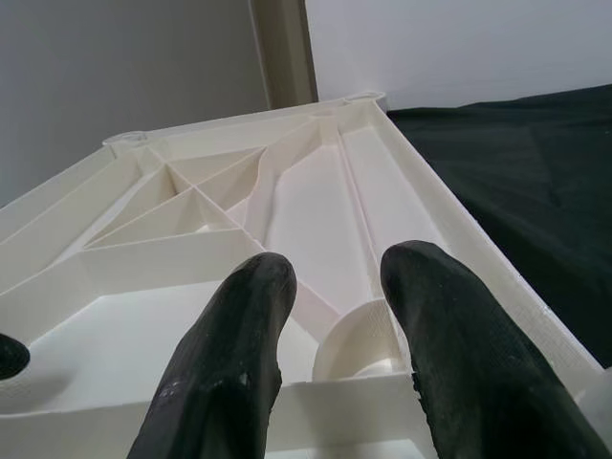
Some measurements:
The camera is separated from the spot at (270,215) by 9.9 inches.
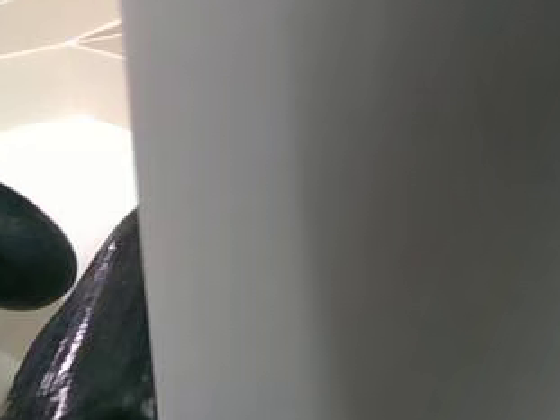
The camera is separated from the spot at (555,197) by 2.0 inches.
